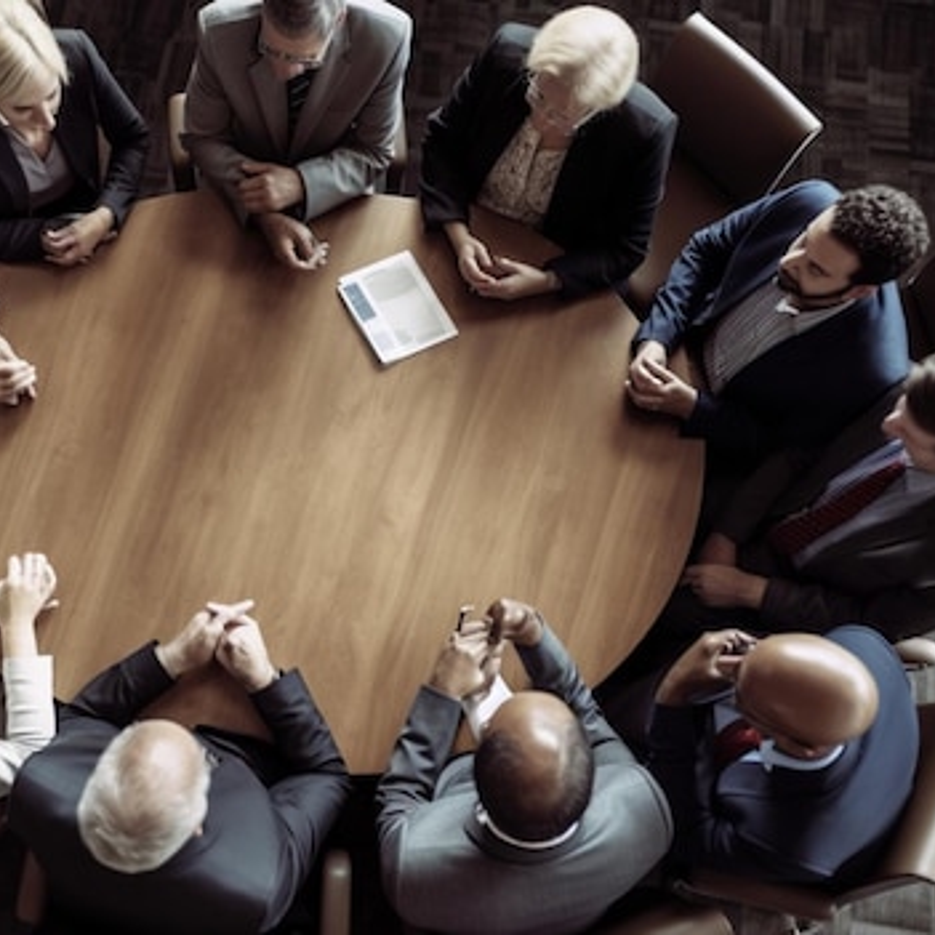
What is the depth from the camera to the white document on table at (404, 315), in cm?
291.8
